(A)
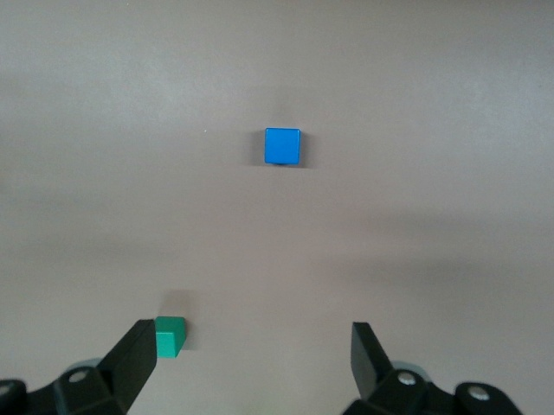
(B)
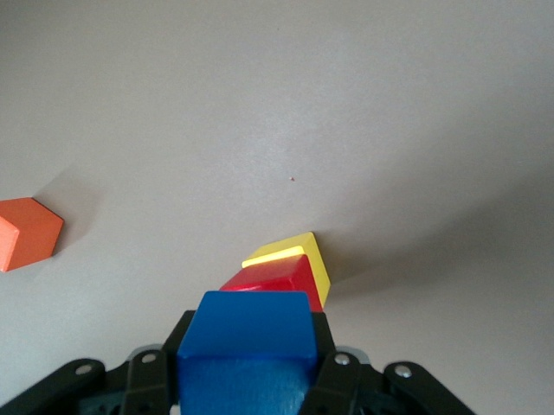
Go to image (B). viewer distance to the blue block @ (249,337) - 0.123 m.
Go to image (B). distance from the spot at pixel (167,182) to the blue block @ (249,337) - 0.224 m.
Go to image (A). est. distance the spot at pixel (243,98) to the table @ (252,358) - 0.447 m.
